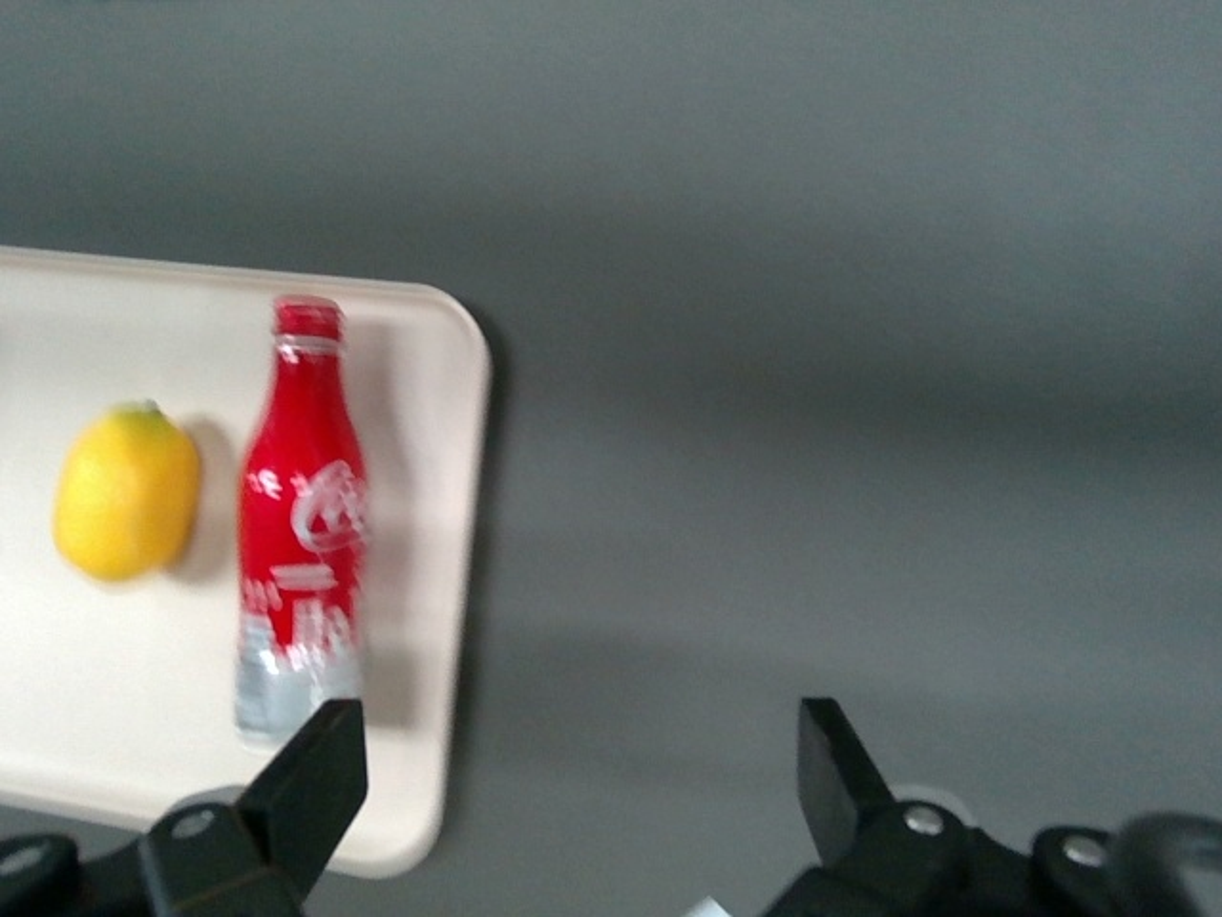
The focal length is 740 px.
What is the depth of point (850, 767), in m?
0.111
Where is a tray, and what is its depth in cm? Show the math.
Location: (117, 673)
Edge pixels: (201, 790), (248, 272)
Apparent size = √((248 − 201)² + (790 − 272)²) = 520 px
Real size ≈ 25.4 cm
Depth = focal length × real size / apparent size = 740 × 25.4 / 520 = 36.1 cm
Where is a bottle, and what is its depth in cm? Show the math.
Location: (302, 501)
Edge pixels: (239, 519), (365, 522)
Apparent size = √((365 − 239)² + (522 − 519)²) = 126 px
Real size ≈ 5.1 cm
Depth = focal length × real size / apparent size = 740 × 5.1 / 126 = 30.0 cm
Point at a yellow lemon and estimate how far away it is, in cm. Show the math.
Location: (128, 482)
Edge pixels: (107, 579), (150, 404)
Apparent size = √((150 − 107)² + (579 − 404)²) = 180 px
Real size ≈ 7.8 cm
Depth = focal length × real size / apparent size = 740 × 7.8 / 180 = 32.1 cm
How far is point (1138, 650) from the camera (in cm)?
31.2
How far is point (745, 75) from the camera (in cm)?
33.9
